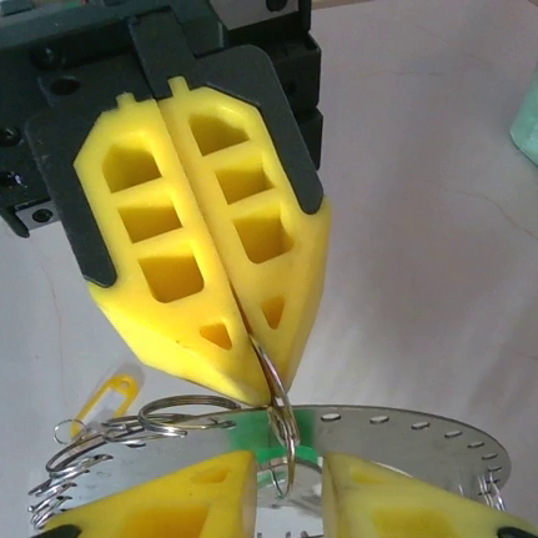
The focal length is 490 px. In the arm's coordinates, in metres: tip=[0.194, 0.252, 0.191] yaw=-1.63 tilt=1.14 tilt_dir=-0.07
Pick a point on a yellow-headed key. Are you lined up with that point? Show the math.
Yellow-headed key: at (110, 392)
Where the gripper would land if it went straight down: (291, 480)
Offset right in the image ≈ -0.107 m
Offset up in the image ≈ 0.111 m
Image right, in the arm's axes = (cos(yaw), sin(yaw)) = (cos(-1.63), sin(-1.63)) = (-0.059, -0.998)
Image up, in the arm's axes = (-sin(yaw), cos(yaw)) = (0.998, -0.059)
Move = offset right * image right + offset up * image up = -0.107 * (-0.059, -0.998) + 0.111 * (0.998, -0.059) = (0.117, 0.100) m
Target = tip + move = (0.194, 0.252) + (0.117, 0.100) = (0.311, 0.352) m
Length of the move = sqrt(0.117^2 + 0.100^2) = 0.154 m
Lined up (within 0.02 m)? 0.154 >= 0.02, so no
